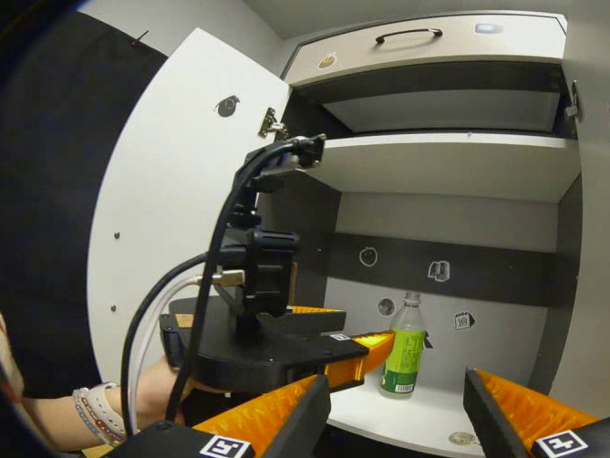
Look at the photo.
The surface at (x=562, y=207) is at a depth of 34.9 cm.
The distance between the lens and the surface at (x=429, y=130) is 61.2 cm.
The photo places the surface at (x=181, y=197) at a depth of 37.7 cm.
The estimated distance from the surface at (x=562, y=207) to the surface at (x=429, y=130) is 37.3 cm.
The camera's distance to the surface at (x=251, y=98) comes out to 44.2 cm.
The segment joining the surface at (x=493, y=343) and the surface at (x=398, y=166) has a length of 40.4 cm.
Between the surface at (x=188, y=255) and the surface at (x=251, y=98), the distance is 29.2 cm.
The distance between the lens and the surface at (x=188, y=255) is 39.0 cm.
